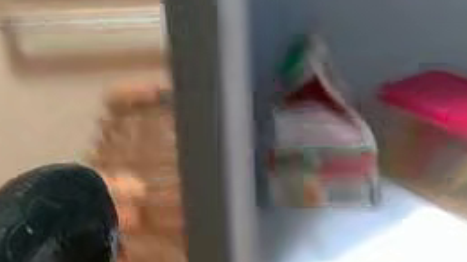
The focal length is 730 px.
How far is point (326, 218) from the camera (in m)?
0.465
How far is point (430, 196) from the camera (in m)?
0.485
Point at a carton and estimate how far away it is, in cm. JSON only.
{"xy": [318, 139], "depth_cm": 45.5}
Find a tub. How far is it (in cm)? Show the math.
Location: (455, 131)
Opposite edges: (441, 206), (465, 77)
Span in pixels = √((465 - 441)² + (206 - 77)²) = 131 px
True span ≈ 9.0 cm
Distance = focal length × true span / span in pixels = 730 × 9.0 / 131 = 50.2 cm
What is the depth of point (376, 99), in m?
0.499
